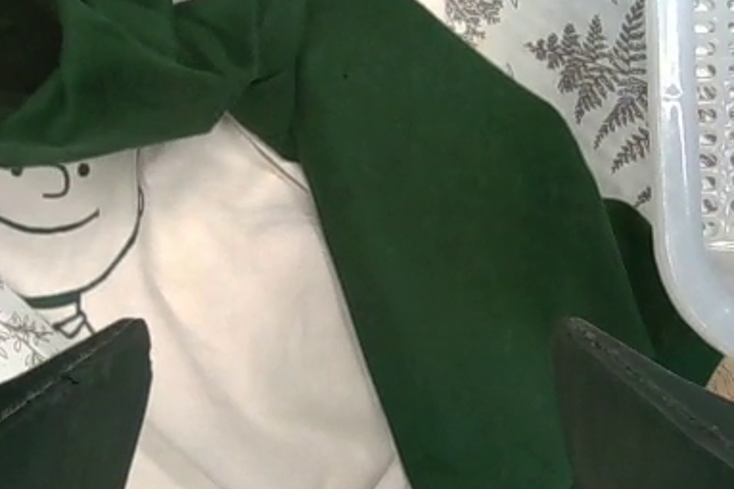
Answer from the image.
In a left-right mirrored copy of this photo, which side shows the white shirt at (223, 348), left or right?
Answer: Right.
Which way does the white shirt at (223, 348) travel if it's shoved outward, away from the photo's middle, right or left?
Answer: Left.
